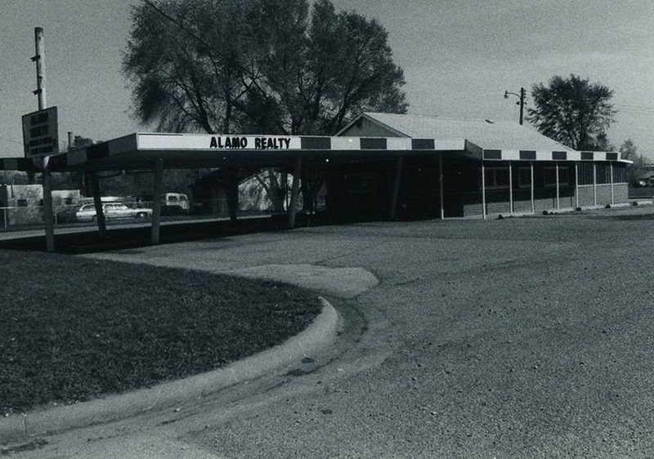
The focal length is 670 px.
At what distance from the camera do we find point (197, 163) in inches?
990

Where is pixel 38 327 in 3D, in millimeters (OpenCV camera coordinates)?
(-2940, 1002, 6852)

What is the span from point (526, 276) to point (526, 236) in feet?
22.7

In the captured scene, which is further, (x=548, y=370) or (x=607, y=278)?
(x=607, y=278)

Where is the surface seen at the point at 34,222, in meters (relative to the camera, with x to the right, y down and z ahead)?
(-18.92, -0.45, 43.59)

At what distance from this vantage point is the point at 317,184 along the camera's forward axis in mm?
43938

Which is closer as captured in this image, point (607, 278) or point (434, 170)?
point (607, 278)

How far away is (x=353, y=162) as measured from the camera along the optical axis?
3081 centimetres

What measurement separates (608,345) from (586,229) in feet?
43.4

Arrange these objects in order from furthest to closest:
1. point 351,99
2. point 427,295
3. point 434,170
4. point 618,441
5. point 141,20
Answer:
point 351,99, point 141,20, point 434,170, point 427,295, point 618,441

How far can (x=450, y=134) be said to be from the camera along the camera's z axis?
1216 inches

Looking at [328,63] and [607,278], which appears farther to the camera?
[328,63]

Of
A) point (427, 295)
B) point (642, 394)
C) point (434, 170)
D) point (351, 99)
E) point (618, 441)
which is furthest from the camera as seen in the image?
point (351, 99)

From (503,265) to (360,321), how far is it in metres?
4.64

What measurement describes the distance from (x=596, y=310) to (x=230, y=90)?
121ft

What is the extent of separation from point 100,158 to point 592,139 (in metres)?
65.4

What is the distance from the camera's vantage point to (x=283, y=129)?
4400 centimetres

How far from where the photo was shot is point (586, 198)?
33969mm

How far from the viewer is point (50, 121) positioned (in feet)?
45.2

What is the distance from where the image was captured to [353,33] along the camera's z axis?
4625 centimetres

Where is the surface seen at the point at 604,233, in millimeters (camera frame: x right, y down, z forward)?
(7057, 94, 17125)

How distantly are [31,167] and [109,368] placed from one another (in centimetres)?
1721

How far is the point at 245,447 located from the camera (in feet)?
13.8
